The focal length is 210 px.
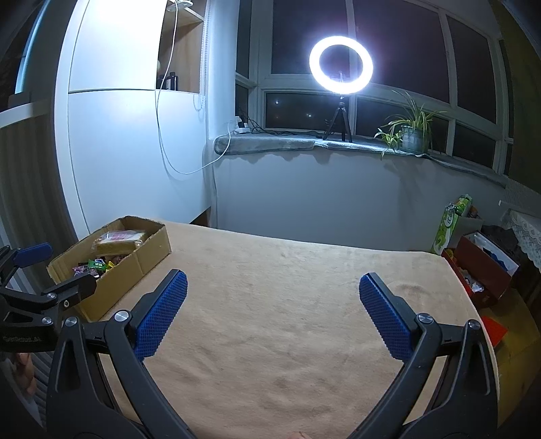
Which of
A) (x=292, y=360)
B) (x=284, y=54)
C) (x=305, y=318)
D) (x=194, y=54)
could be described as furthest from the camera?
(x=284, y=54)

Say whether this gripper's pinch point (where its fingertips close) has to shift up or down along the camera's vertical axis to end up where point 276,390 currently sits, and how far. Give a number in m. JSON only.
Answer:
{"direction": "down", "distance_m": 0.163}

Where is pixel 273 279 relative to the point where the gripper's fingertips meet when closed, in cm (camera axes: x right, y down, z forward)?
(0.3, 8.1, 22.9)

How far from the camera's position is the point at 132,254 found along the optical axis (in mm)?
297

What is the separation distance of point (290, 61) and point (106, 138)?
4.689 ft

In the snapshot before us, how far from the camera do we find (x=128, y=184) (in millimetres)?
483

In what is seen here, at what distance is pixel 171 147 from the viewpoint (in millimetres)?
644

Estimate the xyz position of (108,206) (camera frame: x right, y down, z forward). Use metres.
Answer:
(-0.420, -0.017, 0.417)

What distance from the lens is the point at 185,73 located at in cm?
72.6

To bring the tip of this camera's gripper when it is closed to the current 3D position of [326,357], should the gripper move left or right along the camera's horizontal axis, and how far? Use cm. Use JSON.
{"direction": "right", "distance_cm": 6.9}

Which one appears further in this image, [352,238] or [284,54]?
[284,54]

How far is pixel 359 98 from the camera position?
1.27 meters

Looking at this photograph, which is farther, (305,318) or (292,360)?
(305,318)

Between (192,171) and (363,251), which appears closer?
(363,251)

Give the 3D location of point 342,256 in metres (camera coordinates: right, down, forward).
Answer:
(0.150, 0.091, 0.417)

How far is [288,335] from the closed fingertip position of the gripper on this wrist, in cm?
17.7

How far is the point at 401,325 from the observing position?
6.1 centimetres

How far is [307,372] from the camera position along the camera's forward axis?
19.3cm

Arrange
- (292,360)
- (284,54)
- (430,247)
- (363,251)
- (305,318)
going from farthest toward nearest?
(284,54)
(430,247)
(363,251)
(305,318)
(292,360)

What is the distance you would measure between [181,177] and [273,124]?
1.04 metres

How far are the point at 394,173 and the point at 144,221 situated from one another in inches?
34.45

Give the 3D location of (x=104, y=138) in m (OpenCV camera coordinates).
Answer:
(-0.410, -0.185, 0.367)

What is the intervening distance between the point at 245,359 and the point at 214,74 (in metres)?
1.02

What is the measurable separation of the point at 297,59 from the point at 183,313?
5.483 feet

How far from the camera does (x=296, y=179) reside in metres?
0.84

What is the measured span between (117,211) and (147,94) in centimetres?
35.4

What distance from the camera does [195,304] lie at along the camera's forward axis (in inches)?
11.44
